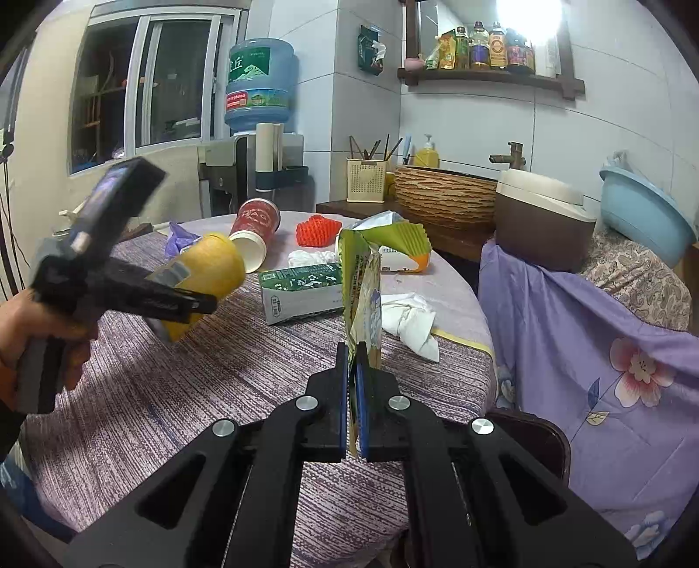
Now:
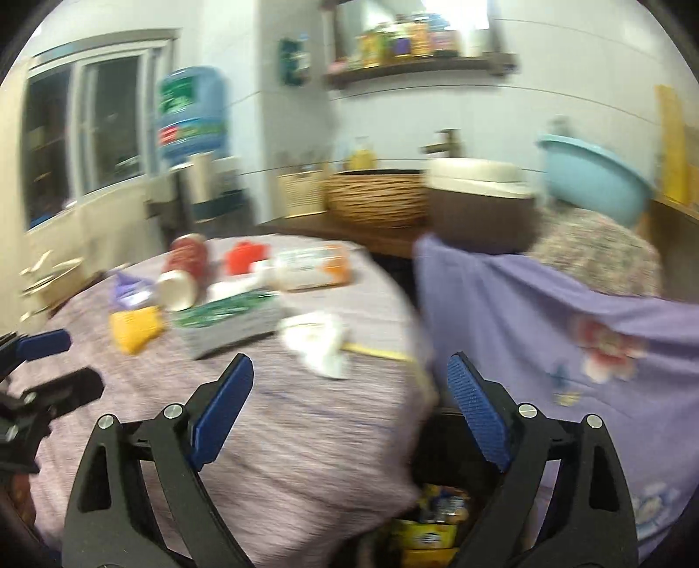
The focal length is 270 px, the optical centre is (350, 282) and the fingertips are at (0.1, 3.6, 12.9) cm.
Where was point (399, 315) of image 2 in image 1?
[474, 310]
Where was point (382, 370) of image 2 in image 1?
[469, 358]
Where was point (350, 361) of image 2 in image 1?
[439, 346]
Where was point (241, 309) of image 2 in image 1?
[333, 279]
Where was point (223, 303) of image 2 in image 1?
[308, 271]
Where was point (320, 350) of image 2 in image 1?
[417, 331]
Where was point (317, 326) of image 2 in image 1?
[409, 308]
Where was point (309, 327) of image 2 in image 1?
[402, 308]
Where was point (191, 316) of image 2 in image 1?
[273, 278]
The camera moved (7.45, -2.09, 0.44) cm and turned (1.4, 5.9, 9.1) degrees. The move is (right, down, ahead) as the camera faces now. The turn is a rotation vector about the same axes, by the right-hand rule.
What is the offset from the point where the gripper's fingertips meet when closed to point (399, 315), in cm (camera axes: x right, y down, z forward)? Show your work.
In image 1: (474, 310)
Lens distortion: too large to triangulate
Depth by eye ≈ 33.6 cm
Right of the camera = (x - centre x) * depth / focal length = (399 - 350) * 33.6 / 270 = 6.1 cm
Down from the camera = (y - centre y) * depth / focal length = (315 - 282) * 33.6 / 270 = 4.1 cm
From the fingertips = (right, down, depth) - fingertips = (6.1, 4.1, 33.6) - (0.1, 3.6, 12.9) = (6.0, 0.5, 20.7) cm
Would the fingertips close on that exact spot? no
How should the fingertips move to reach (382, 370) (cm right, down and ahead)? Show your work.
In image 1: (469, 358)
Lens distortion: too large to triangulate
Depth by eye ≈ 25.2 cm
Right of the camera ≈ 3.2 cm
Down from the camera ≈ 8.6 cm
From the fingertips = (right, down, depth) - fingertips = (3.2, 8.6, 25.2) - (0.1, 3.6, 12.9) = (3.1, 5.0, 12.3) cm
Would the fingertips close on that exact spot? no
